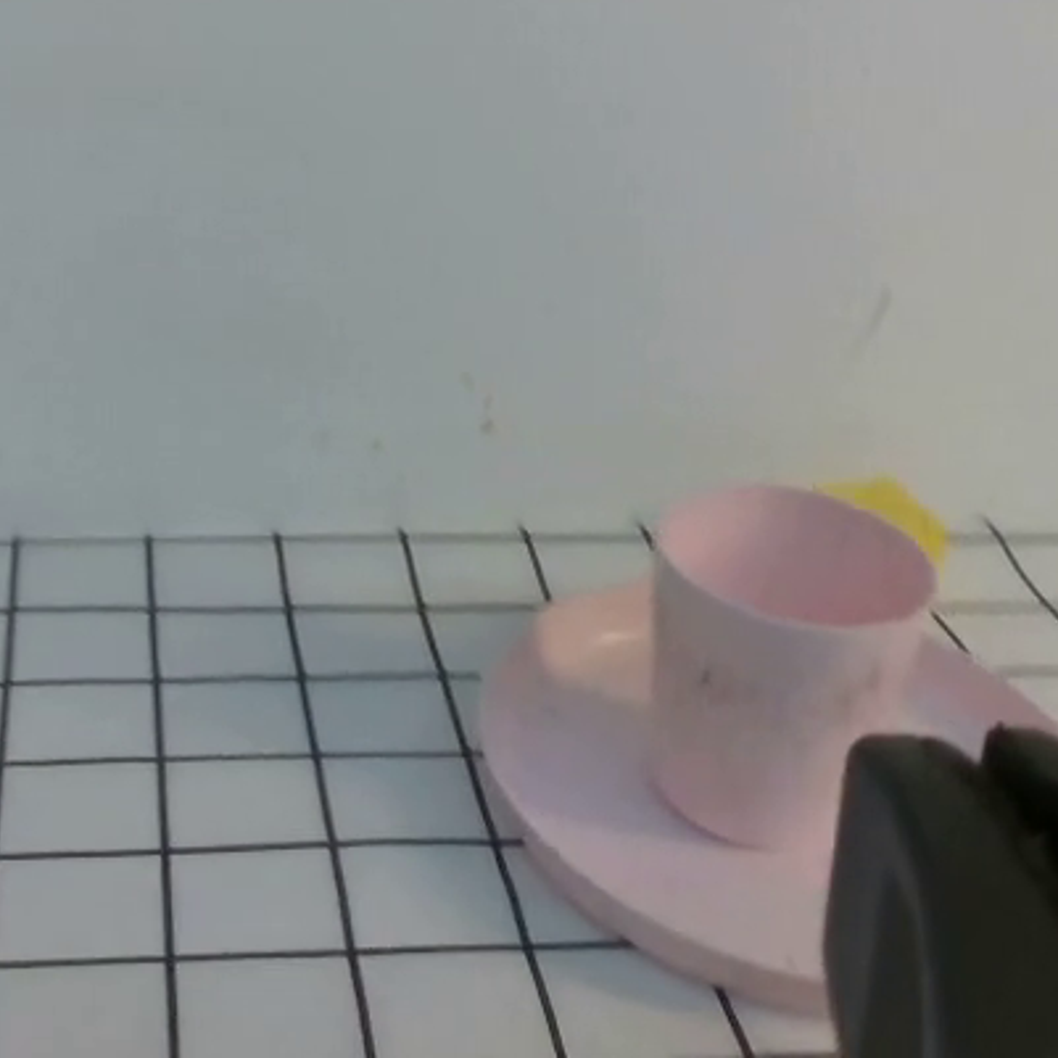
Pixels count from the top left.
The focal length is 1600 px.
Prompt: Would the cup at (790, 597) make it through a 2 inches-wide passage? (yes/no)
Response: No.

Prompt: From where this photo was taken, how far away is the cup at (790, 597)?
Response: 50.0 centimetres.

